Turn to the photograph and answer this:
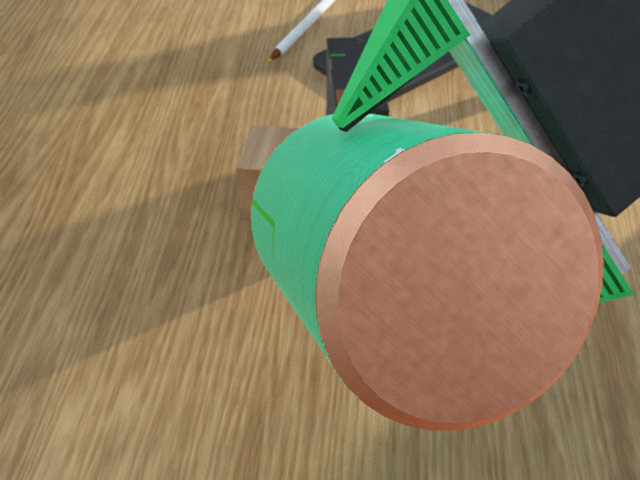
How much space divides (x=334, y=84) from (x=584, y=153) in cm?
19.5

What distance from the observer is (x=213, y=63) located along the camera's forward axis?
0.559 meters

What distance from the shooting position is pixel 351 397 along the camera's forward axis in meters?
0.349

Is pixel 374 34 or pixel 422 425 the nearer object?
pixel 422 425

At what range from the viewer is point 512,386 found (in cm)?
18.3

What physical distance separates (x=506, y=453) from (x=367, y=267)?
7.75 inches

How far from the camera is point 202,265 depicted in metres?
0.410

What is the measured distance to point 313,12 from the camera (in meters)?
0.600

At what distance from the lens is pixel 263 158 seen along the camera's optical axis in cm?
41.3

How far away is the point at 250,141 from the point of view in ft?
1.390

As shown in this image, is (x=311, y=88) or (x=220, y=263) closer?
(x=220, y=263)

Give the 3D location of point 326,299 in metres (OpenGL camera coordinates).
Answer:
(0.001, -0.013, -0.169)

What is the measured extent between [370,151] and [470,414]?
0.069m

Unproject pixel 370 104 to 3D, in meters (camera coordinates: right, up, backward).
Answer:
(0.014, 0.038, -0.211)

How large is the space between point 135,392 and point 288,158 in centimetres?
16.8

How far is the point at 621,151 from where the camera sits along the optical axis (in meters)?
0.221

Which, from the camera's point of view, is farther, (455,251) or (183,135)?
(183,135)
